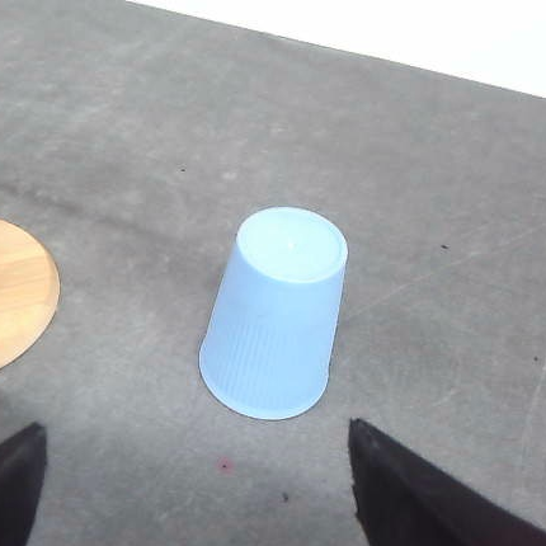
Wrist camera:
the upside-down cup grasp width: 6.8 centimetres
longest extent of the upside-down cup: 12.7 centimetres
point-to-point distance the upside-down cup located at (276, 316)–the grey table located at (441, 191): 29.2 centimetres
